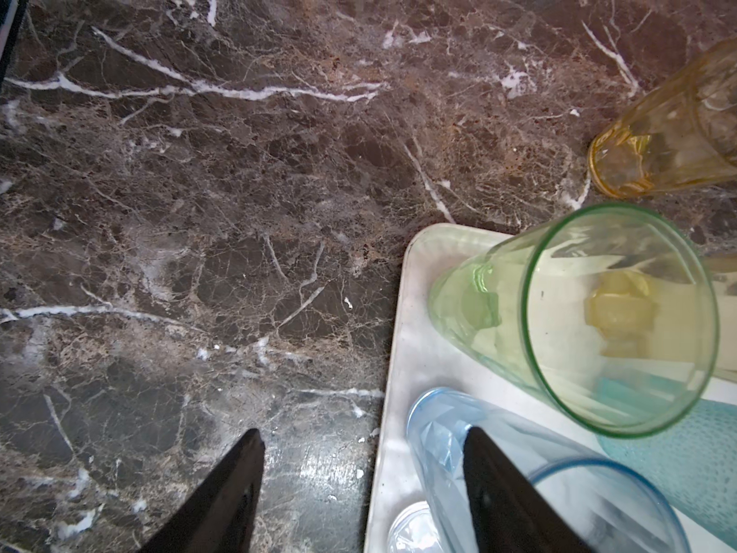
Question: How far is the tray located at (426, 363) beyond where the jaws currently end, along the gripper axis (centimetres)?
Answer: 12.8 centimetres from the fingertips.

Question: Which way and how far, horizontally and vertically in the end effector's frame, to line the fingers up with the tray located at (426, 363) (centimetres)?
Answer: The gripper should go 5.5 centimetres to the right and 8.8 centimetres down.

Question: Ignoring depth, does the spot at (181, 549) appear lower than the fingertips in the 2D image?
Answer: Yes.

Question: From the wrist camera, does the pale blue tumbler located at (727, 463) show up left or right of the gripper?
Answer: Right, as far as I can tell.

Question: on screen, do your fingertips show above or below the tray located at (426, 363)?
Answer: In the 2D image, the fingertips are below the tray located at (426, 363).

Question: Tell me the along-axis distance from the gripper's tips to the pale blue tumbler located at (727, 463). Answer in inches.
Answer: Approximately 1.7 inches.

